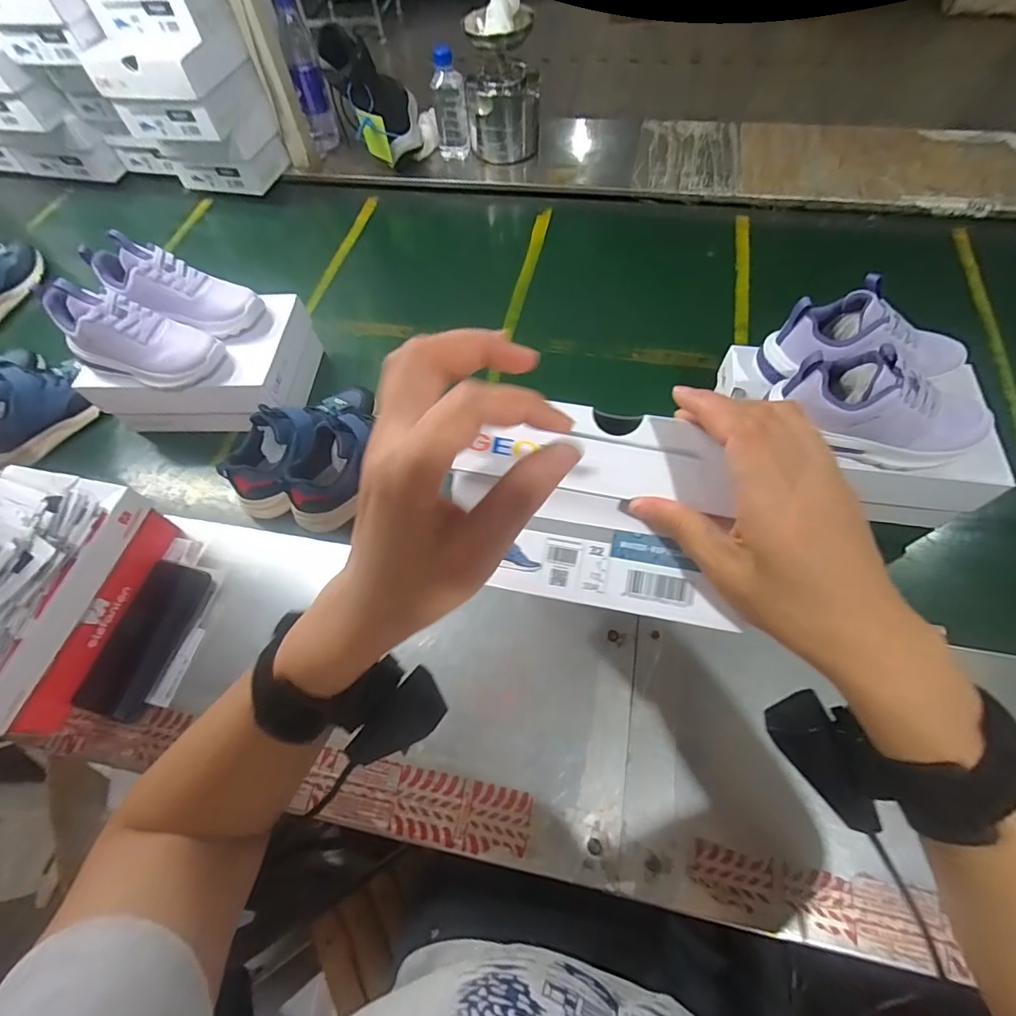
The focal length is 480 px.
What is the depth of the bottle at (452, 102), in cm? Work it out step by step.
Endpoints: (441, 43), (456, 159)
Real size ≈ 22.3 cm
Size in pixels = √((456 - 441)² + (159 - 43)²) = 117 px
Depth = focal length · real size / size in pixels = 480 · 22.3 / 117 = 91.5 cm
